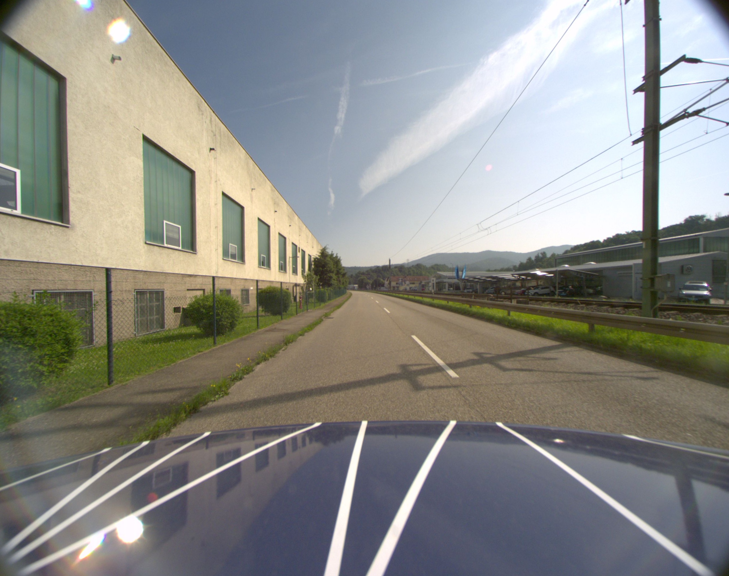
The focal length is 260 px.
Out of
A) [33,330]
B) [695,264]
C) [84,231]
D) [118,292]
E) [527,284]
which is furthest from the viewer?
[527,284]

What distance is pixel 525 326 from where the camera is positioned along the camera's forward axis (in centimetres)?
882

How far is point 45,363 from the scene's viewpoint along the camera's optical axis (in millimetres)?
3556

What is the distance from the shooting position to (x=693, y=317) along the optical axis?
848 cm

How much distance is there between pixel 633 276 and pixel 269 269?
131 ft

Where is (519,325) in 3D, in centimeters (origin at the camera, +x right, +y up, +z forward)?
(552, -134, 931)

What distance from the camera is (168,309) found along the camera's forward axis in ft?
35.0

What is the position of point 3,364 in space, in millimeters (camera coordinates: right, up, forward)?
(-4394, -926, 3181)

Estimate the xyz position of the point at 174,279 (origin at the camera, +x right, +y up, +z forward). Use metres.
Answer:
(-8.04, 0.37, 11.11)

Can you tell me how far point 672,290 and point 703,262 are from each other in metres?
33.3

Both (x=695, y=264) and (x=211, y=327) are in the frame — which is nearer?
(x=211, y=327)

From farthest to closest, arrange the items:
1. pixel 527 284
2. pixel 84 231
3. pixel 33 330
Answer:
pixel 527 284, pixel 84 231, pixel 33 330

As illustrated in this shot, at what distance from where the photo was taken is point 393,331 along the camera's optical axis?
9836 mm

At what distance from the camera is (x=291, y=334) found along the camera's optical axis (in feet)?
30.9

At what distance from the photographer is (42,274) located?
6.43 m

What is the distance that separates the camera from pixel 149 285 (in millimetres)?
9718

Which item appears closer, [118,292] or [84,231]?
[84,231]

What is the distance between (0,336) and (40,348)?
1.27ft

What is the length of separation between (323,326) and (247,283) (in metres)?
9.37

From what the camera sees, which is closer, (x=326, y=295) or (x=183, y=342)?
(x=183, y=342)

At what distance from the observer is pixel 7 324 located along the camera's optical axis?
3388 mm

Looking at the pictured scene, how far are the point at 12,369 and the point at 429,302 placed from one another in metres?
21.3

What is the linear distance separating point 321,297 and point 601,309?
21733mm
